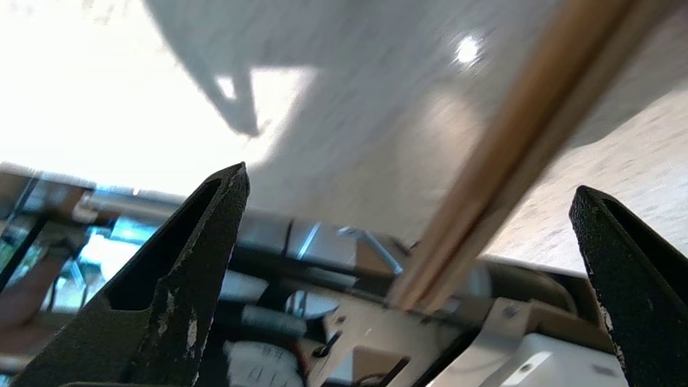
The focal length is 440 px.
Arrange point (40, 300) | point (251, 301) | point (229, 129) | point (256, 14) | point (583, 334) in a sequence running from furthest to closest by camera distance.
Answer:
point (40, 300), point (583, 334), point (251, 301), point (229, 129), point (256, 14)

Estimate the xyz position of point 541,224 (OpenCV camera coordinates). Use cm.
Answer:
(7.9, 1.2, 17.0)

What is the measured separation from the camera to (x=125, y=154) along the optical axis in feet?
0.492

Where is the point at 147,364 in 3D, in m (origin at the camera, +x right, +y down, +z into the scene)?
(-0.032, 0.028, 0.073)

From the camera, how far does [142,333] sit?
72mm

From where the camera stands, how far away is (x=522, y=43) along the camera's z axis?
11.0 centimetres

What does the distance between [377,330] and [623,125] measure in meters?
0.208

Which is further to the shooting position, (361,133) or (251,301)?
(251,301)

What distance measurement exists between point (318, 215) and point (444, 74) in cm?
7.9

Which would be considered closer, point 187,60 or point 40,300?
point 187,60

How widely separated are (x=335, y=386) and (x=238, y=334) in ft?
0.415

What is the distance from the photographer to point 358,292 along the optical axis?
0.883 feet

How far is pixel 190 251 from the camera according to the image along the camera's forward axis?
8.9 centimetres

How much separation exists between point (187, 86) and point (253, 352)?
0.158 metres

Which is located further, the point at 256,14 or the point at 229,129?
the point at 229,129

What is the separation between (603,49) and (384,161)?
0.236 feet

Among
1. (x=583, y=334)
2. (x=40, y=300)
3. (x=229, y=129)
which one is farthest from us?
(x=40, y=300)

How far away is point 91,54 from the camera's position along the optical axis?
0.116m

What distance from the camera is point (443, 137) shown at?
5.52 inches

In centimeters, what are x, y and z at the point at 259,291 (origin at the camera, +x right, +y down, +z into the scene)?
(-4.8, 5.6, 25.3)

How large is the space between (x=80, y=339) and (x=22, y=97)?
3.53 inches

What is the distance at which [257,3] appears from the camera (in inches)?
4.07

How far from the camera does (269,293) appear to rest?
25.4cm
